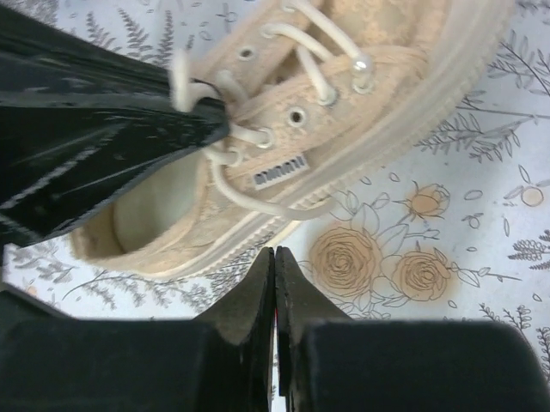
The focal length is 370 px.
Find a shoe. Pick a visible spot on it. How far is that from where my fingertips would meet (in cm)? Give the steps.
Where the fingertips would meet: pixel (275, 255), depth ≈ 14.9 cm
Shoe: pixel (339, 112), depth ≈ 15.7 cm
Forward = object depth − fingertip depth = 15.7 − 14.9 = 0.8 cm
Right of the fingertips ≈ 2.7 cm
Down from the fingertips ≈ -6.0 cm
Straight-line distance = √(forward² + right² + down²) = √(0.8² + 2.7² + (-6.0)²) = 6.6 cm
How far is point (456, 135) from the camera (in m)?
0.190
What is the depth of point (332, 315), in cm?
7.9
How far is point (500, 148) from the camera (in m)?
0.183
